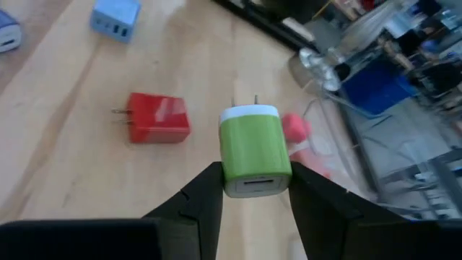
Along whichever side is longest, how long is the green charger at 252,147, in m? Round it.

0.04 meters

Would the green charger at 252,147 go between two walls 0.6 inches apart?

No

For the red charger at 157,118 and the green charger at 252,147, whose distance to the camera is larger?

The red charger

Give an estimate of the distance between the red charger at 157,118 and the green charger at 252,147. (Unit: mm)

155 millimeters

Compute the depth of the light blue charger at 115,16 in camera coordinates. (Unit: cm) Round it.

26 centimeters

